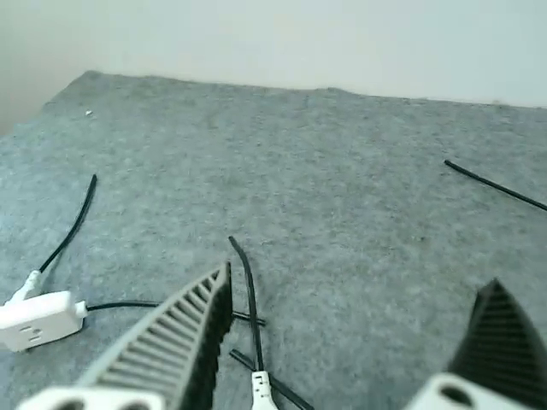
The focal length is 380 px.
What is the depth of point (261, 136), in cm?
43.2
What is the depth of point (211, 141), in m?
0.435
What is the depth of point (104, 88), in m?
0.549
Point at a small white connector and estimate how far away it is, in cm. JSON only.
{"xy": [261, 390], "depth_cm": 23.2}
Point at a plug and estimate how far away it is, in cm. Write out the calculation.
Pixel: (32, 322)
Edge pixels: (36, 296), (46, 341)
Size in pixels = sqrt((46 - 36)^2 + (341 - 296)^2) = 46 px
Real size ≈ 3.2 cm
Distance from the camera = focal length * real size / size in pixels = 380 * 3.2 / 46 = 26.4 cm
